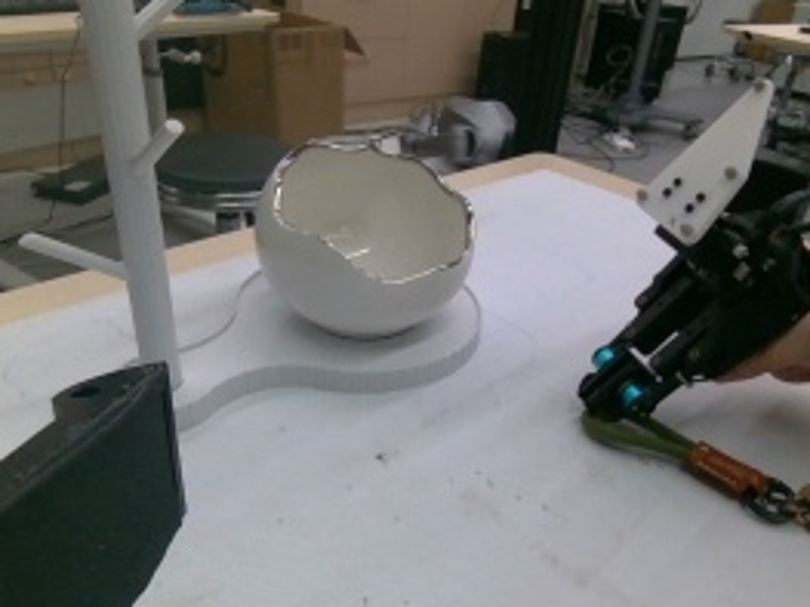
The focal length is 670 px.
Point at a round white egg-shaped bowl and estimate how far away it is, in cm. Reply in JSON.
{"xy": [364, 226], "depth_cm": 45.7}
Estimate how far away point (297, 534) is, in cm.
31.0
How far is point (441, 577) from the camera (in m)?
0.30
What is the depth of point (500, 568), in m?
0.30
